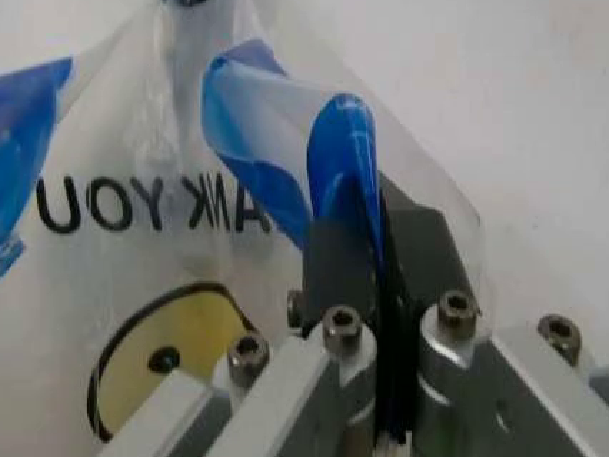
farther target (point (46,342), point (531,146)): point (46,342)
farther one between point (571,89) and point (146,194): point (146,194)
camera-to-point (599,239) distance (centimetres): 34.4
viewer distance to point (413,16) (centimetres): 34.0
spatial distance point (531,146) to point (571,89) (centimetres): 4.1
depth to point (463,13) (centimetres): 33.4
